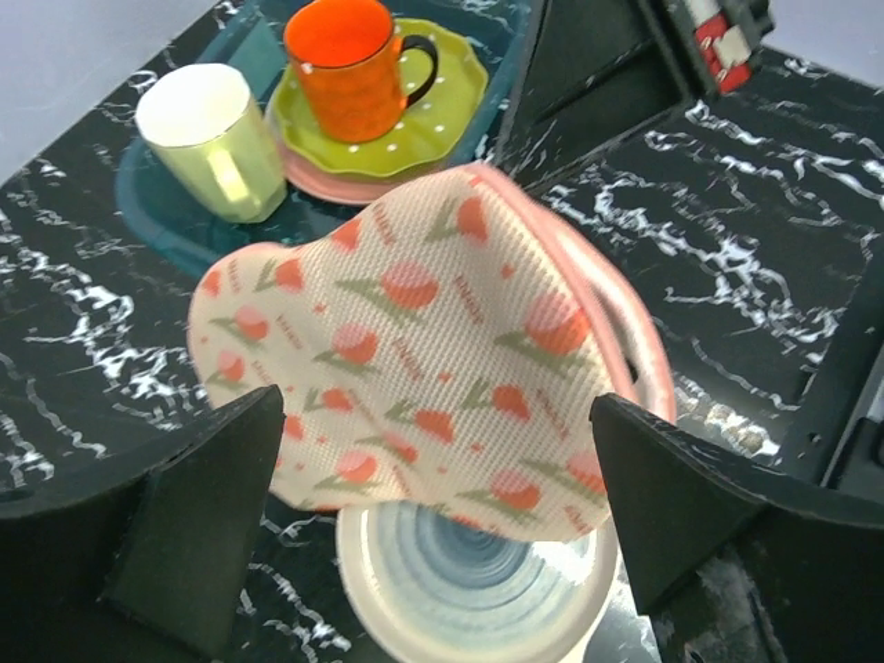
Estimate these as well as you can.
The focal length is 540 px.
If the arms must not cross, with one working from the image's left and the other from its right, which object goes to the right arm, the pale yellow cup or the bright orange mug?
the bright orange mug

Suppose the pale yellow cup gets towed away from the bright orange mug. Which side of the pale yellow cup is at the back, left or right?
right

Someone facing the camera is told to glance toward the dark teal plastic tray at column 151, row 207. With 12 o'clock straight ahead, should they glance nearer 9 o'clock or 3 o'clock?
3 o'clock

